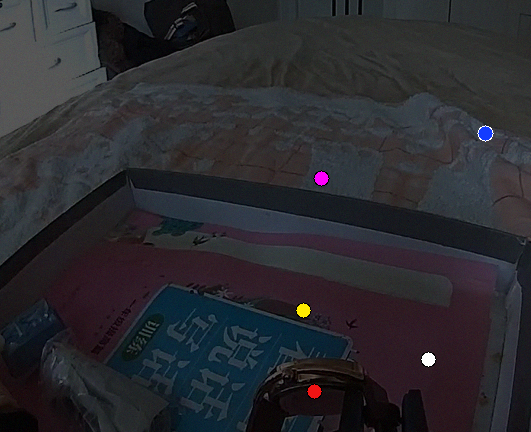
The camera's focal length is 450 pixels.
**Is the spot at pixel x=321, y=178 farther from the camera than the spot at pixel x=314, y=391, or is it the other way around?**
The spot at pixel x=321, y=178.

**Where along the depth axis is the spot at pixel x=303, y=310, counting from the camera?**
Somewhere near 241 mm.

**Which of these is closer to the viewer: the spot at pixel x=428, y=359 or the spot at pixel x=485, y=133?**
The spot at pixel x=428, y=359, it seems.

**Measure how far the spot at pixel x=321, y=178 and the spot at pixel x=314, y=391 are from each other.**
Roughly 284 mm.

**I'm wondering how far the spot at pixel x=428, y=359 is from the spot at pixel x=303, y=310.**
I'd say 74 mm.

